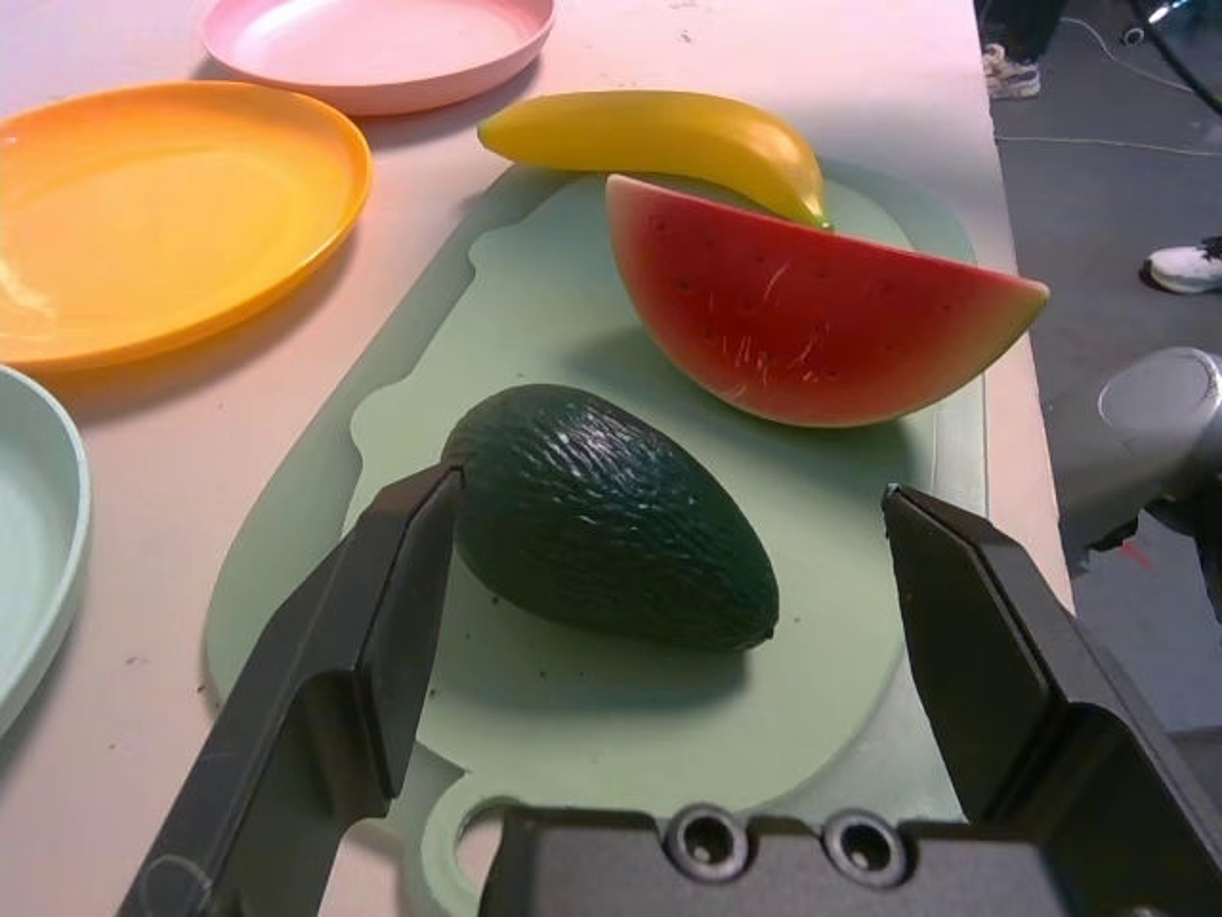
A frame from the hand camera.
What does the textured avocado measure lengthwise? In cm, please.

I'd guess 8.6 cm.

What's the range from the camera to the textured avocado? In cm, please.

16.0 cm.

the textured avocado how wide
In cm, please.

That'd be about 4.9 cm.

